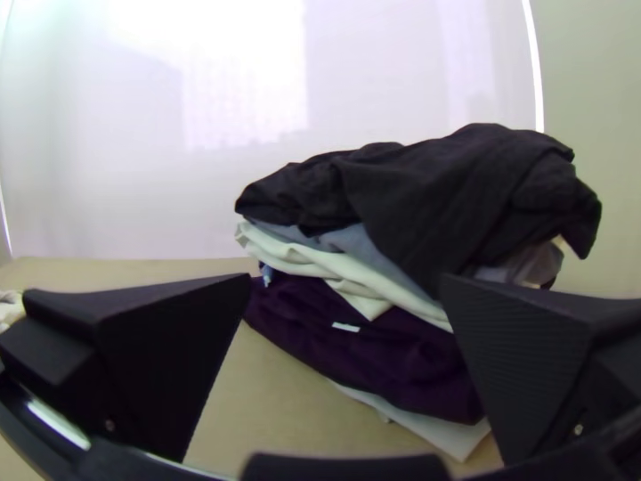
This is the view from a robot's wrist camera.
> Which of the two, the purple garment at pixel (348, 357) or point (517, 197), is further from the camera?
The purple garment at pixel (348, 357).
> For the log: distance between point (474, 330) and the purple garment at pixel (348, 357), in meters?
Straight line: 0.173 m.
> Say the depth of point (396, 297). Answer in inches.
Depth: 7.7 in.
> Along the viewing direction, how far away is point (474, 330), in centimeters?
I'd estimate 7.9 cm.
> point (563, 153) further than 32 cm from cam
no
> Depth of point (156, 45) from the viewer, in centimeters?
That's 54.9 cm.
